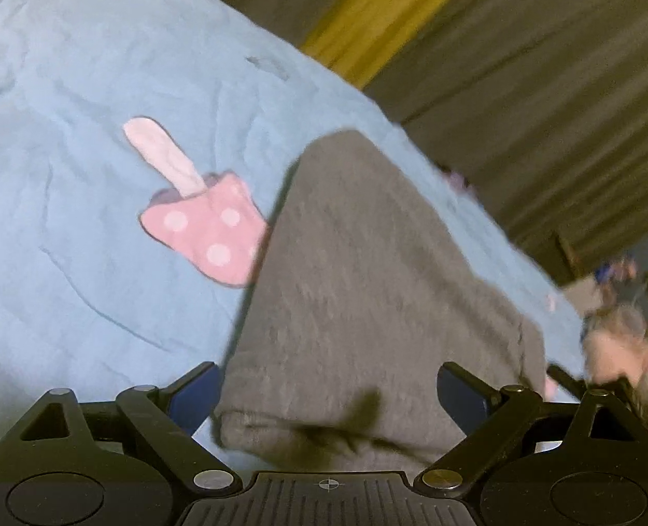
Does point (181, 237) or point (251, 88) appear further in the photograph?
point (251, 88)

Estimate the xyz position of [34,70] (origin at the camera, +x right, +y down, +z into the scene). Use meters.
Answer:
(-0.214, -0.144, 0.200)

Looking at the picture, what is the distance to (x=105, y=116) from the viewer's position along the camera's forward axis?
0.758ft

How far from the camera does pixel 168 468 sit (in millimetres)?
62

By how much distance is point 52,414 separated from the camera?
7.3cm

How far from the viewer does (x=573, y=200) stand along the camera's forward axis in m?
1.43

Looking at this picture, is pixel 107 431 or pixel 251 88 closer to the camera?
pixel 107 431

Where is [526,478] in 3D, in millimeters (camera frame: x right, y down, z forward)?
(36, 38, 54)

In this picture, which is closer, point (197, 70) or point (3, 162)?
point (3, 162)

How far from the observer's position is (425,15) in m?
0.93

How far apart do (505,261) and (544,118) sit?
35.64 inches

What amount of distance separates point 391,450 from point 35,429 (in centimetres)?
19.4

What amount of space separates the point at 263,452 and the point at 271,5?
1192mm

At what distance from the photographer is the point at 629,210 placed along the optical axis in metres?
1.39

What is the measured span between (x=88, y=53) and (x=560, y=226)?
5.955ft

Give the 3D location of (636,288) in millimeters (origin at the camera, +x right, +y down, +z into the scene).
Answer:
(1486, 111, 1393)

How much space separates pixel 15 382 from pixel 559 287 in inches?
67.50

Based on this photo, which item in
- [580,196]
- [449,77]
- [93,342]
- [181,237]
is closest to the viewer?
[93,342]

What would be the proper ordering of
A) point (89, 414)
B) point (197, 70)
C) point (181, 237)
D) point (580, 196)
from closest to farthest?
point (89, 414), point (181, 237), point (197, 70), point (580, 196)

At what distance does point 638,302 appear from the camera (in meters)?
1.36

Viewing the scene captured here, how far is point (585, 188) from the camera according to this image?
1373 millimetres

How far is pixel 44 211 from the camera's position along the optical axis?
0.17m

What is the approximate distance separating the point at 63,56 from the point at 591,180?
1757mm
